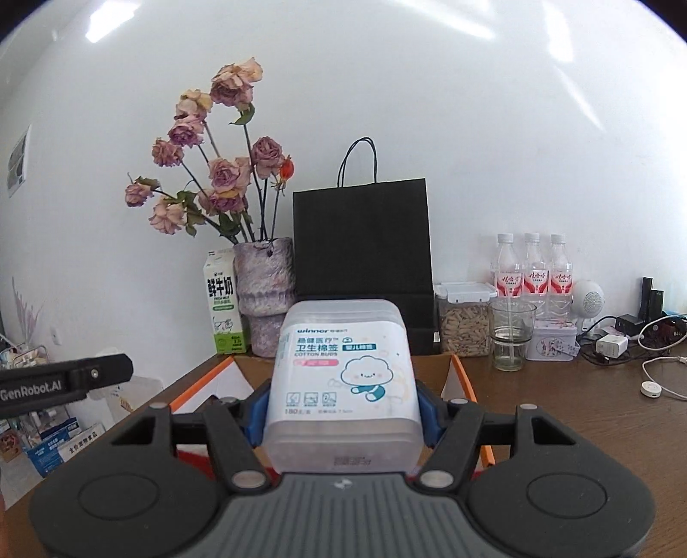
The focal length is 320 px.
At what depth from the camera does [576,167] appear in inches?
20.55

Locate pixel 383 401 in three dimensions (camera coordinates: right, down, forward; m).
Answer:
(0.013, 0.031, 0.106)

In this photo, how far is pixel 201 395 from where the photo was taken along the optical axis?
1.233 feet

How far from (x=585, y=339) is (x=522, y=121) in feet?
1.612

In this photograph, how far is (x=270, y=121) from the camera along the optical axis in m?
0.650

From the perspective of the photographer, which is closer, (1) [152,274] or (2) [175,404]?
(2) [175,404]

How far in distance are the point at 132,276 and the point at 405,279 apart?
2.759 feet

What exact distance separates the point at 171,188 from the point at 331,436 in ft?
2.918

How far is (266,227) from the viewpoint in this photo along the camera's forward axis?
649 mm

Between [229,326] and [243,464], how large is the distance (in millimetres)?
672

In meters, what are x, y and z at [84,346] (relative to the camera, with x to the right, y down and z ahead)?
(-1.104, 0.154, 1.020)

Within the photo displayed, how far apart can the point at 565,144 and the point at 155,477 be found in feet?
2.670

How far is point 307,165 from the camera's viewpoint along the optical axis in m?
0.661

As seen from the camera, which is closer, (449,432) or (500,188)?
(449,432)

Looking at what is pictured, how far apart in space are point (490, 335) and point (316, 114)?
1.955 ft

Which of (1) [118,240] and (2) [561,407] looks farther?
(1) [118,240]

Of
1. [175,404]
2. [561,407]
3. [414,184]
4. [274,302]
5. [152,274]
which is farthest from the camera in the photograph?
[152,274]

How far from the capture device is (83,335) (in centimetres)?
100.3

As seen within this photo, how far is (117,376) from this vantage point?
13.2 cm

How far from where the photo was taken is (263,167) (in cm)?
50.5

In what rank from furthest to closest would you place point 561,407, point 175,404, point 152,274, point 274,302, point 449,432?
1. point 152,274
2. point 274,302
3. point 561,407
4. point 175,404
5. point 449,432

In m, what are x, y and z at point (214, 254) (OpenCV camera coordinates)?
(-0.297, -0.127, 0.680)

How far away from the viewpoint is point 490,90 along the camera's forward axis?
52.7 centimetres
